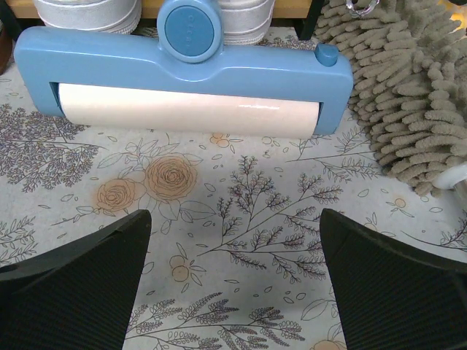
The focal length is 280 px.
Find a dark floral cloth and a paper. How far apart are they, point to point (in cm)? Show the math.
Dark floral cloth: pixel (236, 278), depth ≈ 18.0 cm
Paper: pixel (88, 105), depth ≈ 19.7 cm
Difference across the image ≈ 15.5 cm
Depth difference = 19.7 − 18.0 = 1.7 cm
Straight-line distance = √(difference across the image² + depth difference²) = √(15.5² + 1.7²) = 15.6 cm
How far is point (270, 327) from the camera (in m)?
0.169
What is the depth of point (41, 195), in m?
0.196
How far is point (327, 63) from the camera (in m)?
0.187
